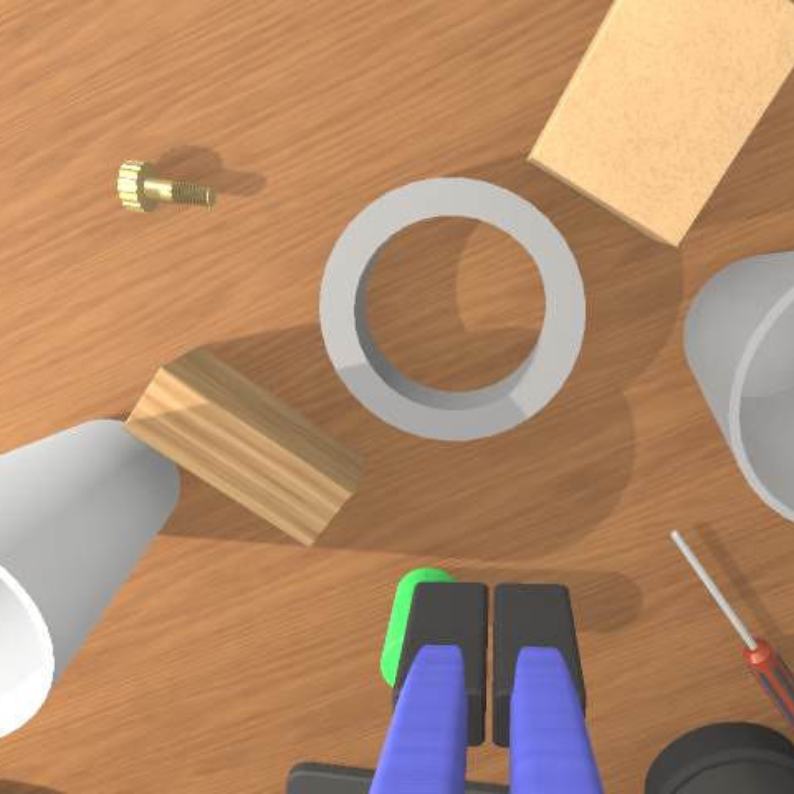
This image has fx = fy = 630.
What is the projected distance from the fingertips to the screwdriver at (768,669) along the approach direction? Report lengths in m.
about 0.170 meters
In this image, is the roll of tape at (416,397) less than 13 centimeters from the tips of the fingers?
nope
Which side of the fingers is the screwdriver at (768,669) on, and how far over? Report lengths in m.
0.133 meters to the right
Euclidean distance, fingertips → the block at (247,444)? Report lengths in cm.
about 18.0 centimeters
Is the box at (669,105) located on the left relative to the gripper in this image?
nope
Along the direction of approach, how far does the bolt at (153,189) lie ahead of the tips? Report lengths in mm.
about 170 millimeters
